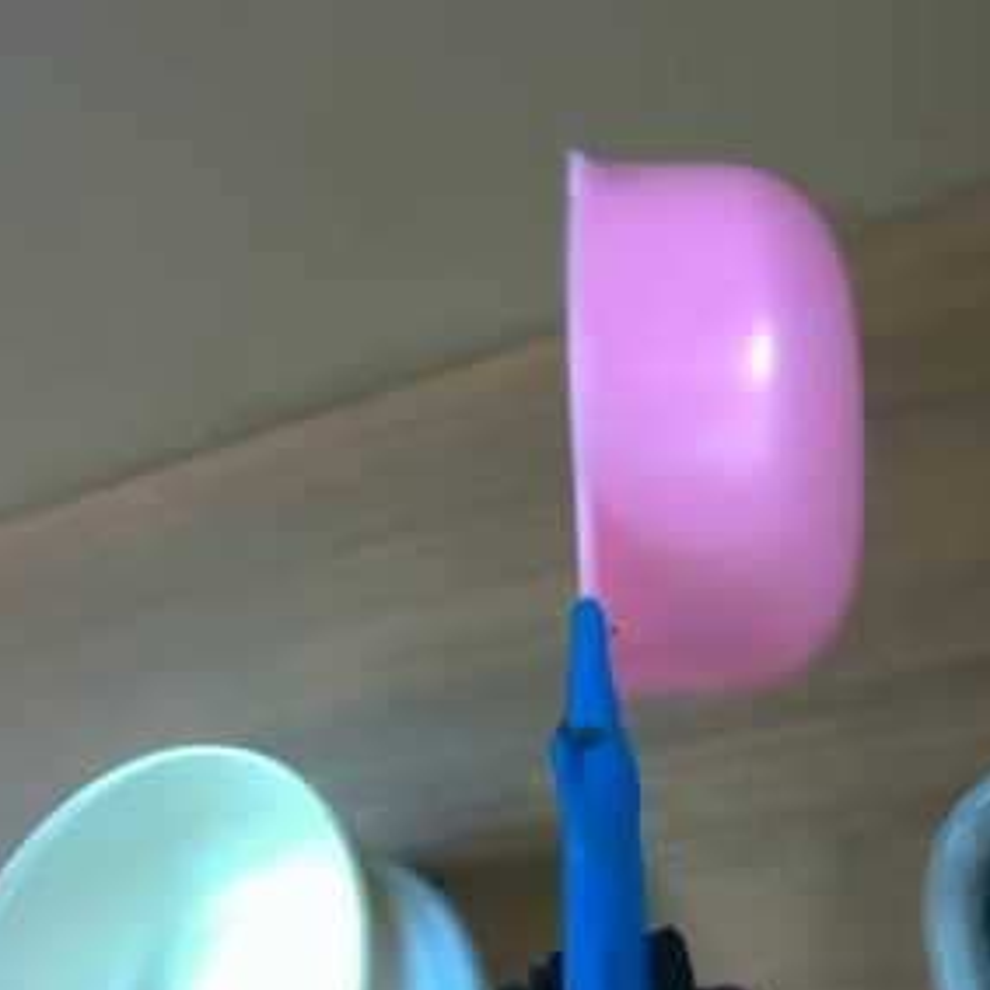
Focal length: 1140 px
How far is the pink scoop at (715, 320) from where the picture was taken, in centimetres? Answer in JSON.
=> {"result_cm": 13.3}
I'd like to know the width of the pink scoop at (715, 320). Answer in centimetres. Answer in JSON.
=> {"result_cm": 3.5}
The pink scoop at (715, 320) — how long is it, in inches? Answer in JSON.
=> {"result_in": 2.6}
